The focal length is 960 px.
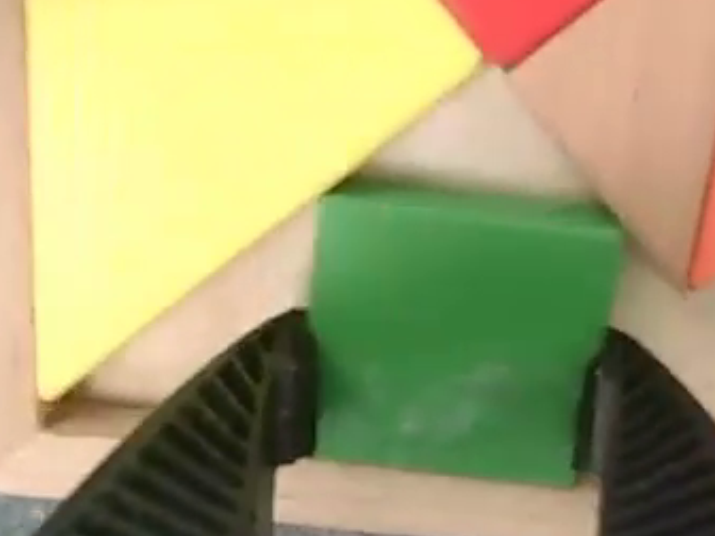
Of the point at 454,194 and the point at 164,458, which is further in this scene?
the point at 454,194

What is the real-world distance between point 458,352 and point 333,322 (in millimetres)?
18

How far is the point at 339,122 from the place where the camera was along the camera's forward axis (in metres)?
0.128

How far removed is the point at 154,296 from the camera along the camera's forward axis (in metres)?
0.140

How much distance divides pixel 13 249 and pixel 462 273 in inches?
2.46

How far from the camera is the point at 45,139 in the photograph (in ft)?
0.439

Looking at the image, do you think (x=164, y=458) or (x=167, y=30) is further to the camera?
(x=167, y=30)

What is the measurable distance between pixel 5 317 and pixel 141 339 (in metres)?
0.019

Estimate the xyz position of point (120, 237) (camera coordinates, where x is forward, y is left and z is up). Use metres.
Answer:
(0.138, 0.033, 0.004)

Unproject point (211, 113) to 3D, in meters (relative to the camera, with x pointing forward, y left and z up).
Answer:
(0.130, 0.019, 0.021)

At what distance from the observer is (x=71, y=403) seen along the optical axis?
0.154 meters

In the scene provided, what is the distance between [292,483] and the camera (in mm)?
147

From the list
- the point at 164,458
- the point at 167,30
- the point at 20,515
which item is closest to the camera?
the point at 164,458

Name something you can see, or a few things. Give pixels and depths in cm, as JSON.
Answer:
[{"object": "green square", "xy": [450, 320], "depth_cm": 13.1}]

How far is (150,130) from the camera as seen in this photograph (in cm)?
13.2

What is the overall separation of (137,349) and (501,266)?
0.058 m

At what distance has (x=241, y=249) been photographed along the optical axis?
13.7cm

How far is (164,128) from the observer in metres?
0.132
